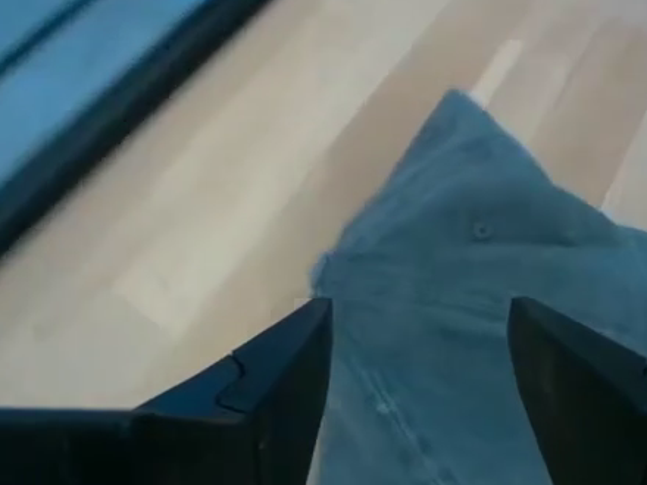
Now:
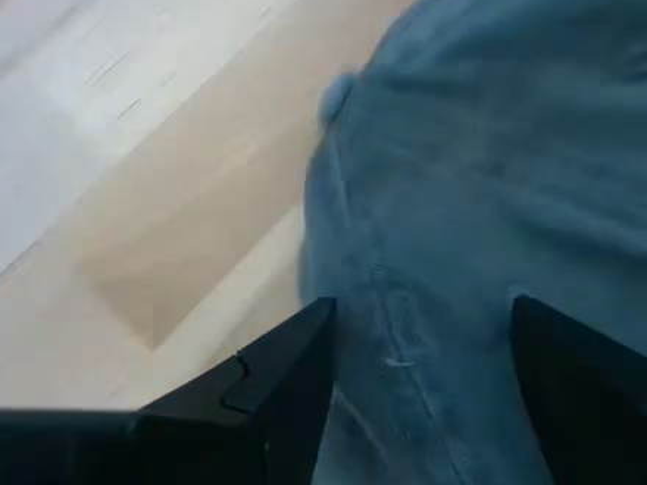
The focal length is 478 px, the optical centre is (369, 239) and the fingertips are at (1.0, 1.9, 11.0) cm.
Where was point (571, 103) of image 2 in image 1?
[445, 259]
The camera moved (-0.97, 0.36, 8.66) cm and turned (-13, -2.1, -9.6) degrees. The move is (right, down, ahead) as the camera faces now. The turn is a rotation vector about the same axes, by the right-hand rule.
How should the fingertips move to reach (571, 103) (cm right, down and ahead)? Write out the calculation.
Same point in image 1: (445, 259)
Lens distortion: small
Corrected for the turn = (445, 259) rotated by (13, 2.1, 9.6) degrees = (469, 164)
Parallax in x = 469 − 571 = -102 px
Pixels from centre = 469 − 369 = 100 px
Depth = (focal length × move right − pixels from centre × move ahead) ÷ parallax = (478 × (-0.97) − 100 × 8.66) ÷ (-102) = (-463.66 − 866) ÷ (-102) = -1329.66 ÷ (-102) = 13.0 cm
Right of the camera = (x − centre x) × depth ÷ focal length = (571 − 369) × 13.0 ÷ 478 = 5.5 cm
Down from the camera = (y − centre y) × depth ÷ focal length = (103 − 239) × 13.0 ÷ 478 = -3.7 cm
Offset = (right, down, depth) − fingertips = (5.5, -3.7, 13.0) − (1.0, 1.9, 11.0) = (4.5, -5.6, 2.0) cm
Would closing now pinch that exact spot? no
